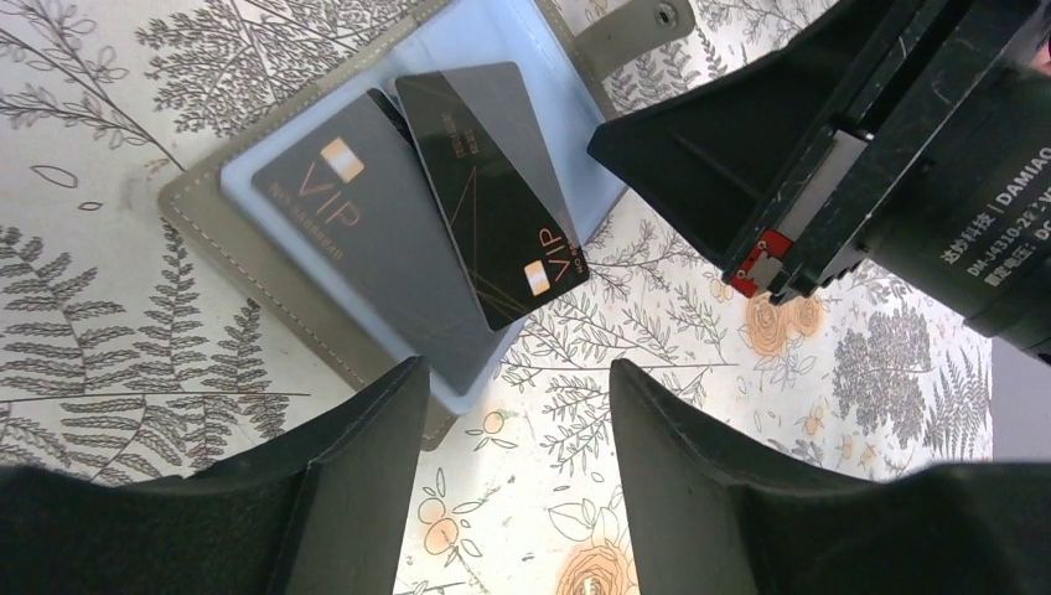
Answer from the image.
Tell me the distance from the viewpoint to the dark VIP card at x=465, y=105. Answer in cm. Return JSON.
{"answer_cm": 17.6}

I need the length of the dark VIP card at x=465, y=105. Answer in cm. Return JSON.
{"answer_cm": 8.4}

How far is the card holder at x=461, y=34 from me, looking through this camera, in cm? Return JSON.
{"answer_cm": 18.1}

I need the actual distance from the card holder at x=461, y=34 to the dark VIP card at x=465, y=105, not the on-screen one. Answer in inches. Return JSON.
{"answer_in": 1.1}

